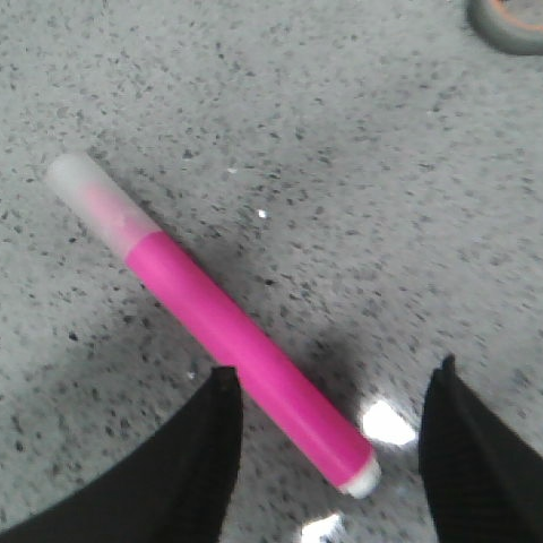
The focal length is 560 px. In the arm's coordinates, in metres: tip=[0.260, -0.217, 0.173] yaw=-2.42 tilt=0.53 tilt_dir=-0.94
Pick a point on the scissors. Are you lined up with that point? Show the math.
Scissors: pixel (506, 33)
Where the gripper would land: (321, 389)
Offset right in the picture ≈ 0.062 m
Offset up in the picture ≈ 0.123 m
Picture right, in the arm's axes = (cos(yaw), sin(yaw)) = (cos(-2.42), sin(-2.42)) = (-0.751, -0.661)
Picture up, in the arm's axes = (-sin(yaw), cos(yaw)) = (0.661, -0.751)
Move = offset right × picture right + offset up × picture up = 0.062 × (-0.751, -0.661) + 0.123 × (0.661, -0.751) = (0.035, -0.133) m
Goal = tip + move = (0.260, -0.217) + (0.035, -0.133) = (0.295, -0.350) m
Length of the move = √(0.035² + (-0.133)²) = 0.138 m
Lined up (within 0.02 m)? 0.138 ≥ 0.02, so no
